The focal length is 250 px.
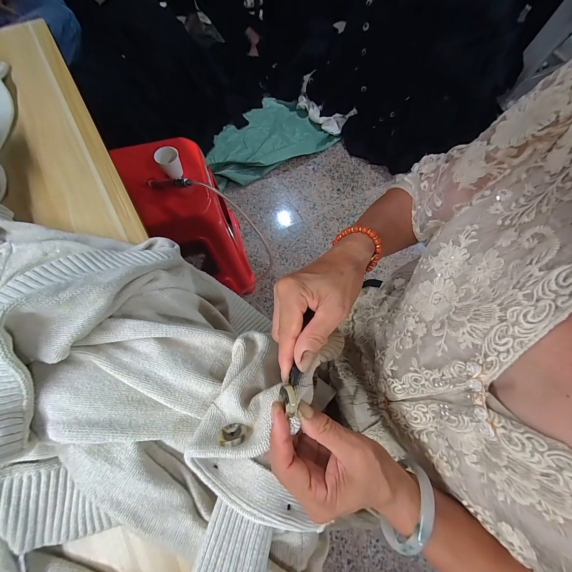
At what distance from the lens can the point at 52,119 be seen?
0.466 metres

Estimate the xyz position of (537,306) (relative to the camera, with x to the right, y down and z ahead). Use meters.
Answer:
(0.169, 0.014, 0.170)

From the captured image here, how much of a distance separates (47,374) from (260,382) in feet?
0.692

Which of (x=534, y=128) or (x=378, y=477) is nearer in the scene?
(x=534, y=128)

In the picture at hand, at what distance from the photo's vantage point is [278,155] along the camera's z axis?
4.421 ft

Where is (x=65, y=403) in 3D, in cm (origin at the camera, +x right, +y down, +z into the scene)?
(-21.0, 11.2, 24.1)

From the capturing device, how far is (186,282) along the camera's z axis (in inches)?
13.99

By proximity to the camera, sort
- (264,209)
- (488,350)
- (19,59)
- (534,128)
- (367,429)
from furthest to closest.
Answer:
(264,209), (19,59), (367,429), (488,350), (534,128)

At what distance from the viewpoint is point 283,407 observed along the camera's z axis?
211 mm

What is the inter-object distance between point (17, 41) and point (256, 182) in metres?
0.898

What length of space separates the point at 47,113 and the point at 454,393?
76.6cm

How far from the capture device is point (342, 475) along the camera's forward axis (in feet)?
0.661

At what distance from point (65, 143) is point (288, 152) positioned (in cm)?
109.4

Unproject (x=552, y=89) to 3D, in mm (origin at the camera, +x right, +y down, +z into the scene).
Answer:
(178, -132, 170)

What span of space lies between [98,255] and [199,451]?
25.8cm

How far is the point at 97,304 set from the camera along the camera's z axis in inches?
9.99

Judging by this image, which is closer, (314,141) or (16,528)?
(16,528)

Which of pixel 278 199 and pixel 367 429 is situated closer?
pixel 367 429

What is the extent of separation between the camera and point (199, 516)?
0.245 m

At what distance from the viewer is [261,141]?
145.4cm

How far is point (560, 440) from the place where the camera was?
16.6cm

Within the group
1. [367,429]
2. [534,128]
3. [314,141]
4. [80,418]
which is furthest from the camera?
[314,141]

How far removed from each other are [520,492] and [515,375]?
80 mm
